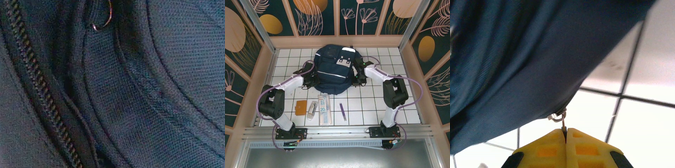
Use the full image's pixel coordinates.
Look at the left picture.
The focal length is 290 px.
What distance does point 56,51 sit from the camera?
0.120 metres

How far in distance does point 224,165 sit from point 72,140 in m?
0.084

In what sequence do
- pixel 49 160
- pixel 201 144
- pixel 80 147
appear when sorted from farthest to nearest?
pixel 201 144, pixel 49 160, pixel 80 147

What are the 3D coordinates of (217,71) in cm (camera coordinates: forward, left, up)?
(13.2, -4.6, 0.5)

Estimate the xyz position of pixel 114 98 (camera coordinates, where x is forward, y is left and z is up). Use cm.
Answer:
(12.5, -0.1, -0.6)

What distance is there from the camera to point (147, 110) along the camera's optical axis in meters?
0.129

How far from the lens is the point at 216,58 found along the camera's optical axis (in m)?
0.132

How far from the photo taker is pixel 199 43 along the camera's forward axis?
0.423 ft

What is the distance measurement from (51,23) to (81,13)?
1.3 cm

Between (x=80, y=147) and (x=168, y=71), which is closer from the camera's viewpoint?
(x=80, y=147)

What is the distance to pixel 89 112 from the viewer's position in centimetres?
12.1

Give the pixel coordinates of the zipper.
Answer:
[40,85]

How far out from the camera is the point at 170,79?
0.126 m

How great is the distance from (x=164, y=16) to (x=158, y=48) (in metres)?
0.013

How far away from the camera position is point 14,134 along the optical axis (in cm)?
10.9

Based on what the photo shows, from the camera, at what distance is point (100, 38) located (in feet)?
0.403

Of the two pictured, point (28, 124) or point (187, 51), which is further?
point (187, 51)

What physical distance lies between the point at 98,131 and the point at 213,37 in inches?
2.52
